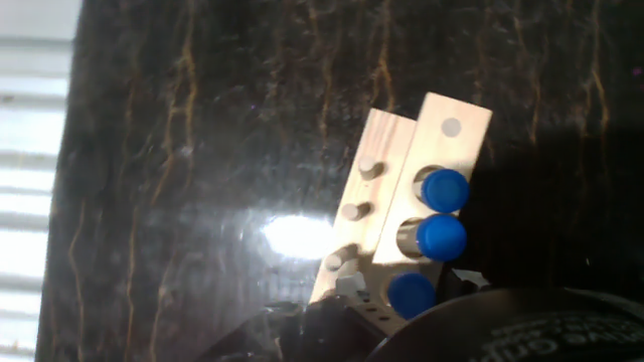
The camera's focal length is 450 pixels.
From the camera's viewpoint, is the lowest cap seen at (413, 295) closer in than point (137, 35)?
Yep.
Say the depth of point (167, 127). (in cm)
Roughly 34.0 cm.
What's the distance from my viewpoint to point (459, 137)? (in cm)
Roughly 23.8 cm.
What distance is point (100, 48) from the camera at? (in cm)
Roughly 35.0 cm.
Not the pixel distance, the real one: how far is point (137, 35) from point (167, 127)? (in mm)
Roughly 76 mm.
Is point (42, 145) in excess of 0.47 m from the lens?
Nope.
